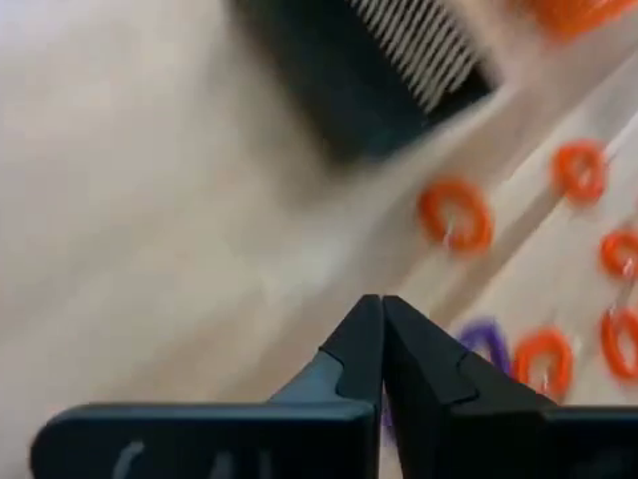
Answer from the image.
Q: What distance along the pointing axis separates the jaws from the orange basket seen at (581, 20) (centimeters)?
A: 29.8 cm from the fingertips.
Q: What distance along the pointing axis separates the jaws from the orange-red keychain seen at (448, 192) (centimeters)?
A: 19.1 cm from the fingertips.
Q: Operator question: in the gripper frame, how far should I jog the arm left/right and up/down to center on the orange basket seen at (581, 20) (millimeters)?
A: You'd move 182 mm to the right and 109 mm up.
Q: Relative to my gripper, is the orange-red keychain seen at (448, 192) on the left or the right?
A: Right for the orange-red keychain seen at (448, 192).
